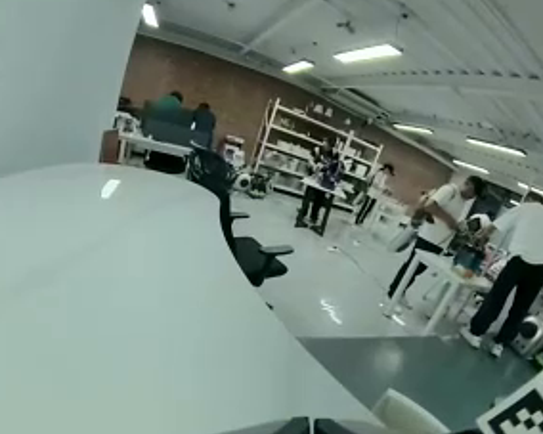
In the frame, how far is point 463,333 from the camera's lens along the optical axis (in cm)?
207.2

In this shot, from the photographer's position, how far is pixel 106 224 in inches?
17.91

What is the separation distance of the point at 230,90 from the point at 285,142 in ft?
4.718

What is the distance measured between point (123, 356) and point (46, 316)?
0.092 metres

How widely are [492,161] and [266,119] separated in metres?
4.216

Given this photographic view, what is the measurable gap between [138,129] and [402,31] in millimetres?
3362

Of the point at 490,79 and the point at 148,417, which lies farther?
the point at 490,79

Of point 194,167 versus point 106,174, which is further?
point 194,167

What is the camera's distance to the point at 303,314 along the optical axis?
7.312ft

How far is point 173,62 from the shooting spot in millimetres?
5325

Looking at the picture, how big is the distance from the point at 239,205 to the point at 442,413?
412.6 centimetres

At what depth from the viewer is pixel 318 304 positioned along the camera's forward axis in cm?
245.1

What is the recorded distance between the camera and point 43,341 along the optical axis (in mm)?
209

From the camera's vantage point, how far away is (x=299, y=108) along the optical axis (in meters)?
5.578

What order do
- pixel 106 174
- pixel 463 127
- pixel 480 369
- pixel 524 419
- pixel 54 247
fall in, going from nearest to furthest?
1. pixel 524 419
2. pixel 54 247
3. pixel 106 174
4. pixel 480 369
5. pixel 463 127

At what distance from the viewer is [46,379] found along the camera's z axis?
0.177 meters

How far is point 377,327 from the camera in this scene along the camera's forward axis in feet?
7.797

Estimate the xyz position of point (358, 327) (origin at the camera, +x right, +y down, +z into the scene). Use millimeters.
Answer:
(747, 948, 2285)

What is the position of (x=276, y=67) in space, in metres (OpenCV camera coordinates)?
(0.046, -2.854, 5.432)

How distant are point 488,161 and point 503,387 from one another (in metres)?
4.257

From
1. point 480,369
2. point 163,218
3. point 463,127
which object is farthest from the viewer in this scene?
point 463,127

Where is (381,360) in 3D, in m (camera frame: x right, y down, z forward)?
(0.648, 0.840, 1.487)

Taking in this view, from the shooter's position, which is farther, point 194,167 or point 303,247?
point 303,247
